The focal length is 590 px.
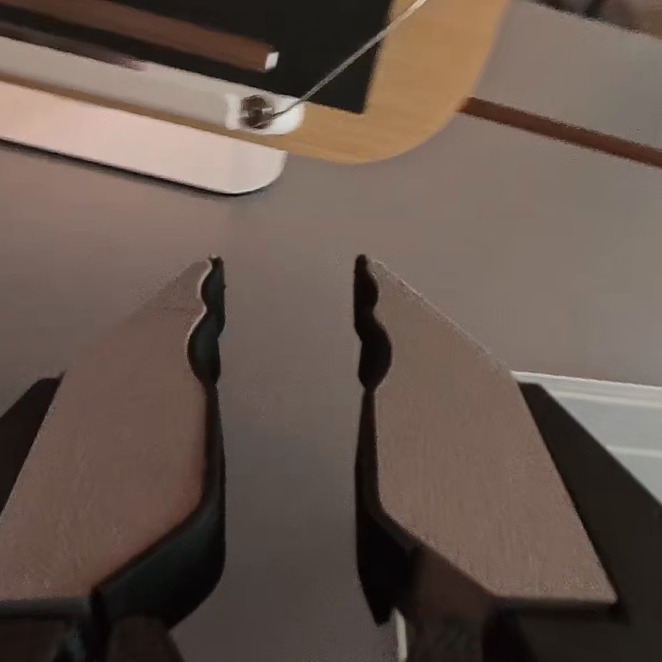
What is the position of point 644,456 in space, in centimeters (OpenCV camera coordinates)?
(9.3, 3.8, 18.5)

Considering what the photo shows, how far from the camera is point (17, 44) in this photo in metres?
0.18

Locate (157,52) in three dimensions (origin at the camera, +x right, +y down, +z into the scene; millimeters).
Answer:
(-60, -94, 193)

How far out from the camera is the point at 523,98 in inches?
16.27

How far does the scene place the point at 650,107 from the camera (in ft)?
1.47

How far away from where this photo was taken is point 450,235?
12.81 inches

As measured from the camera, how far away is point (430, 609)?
71 mm

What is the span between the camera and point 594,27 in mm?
494

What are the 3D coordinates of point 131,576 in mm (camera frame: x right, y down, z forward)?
(-22, 27, 64)

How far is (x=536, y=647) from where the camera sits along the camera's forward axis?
0.06 metres

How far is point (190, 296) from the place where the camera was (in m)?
0.11

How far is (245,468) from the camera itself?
22.8 cm
